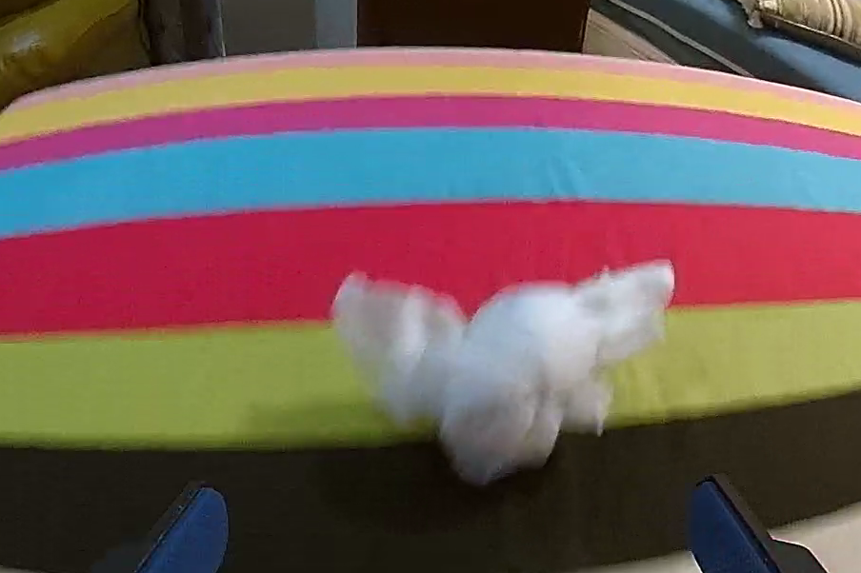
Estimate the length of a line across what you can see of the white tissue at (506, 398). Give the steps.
Actual size ≈ 4.4 cm
Opposite edges: (502, 290), (510, 472)
Size in the image = √((510 - 502)² + (472 - 290)²) = 182 px
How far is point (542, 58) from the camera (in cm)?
35.2
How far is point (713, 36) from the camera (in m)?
1.148
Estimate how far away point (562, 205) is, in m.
0.232
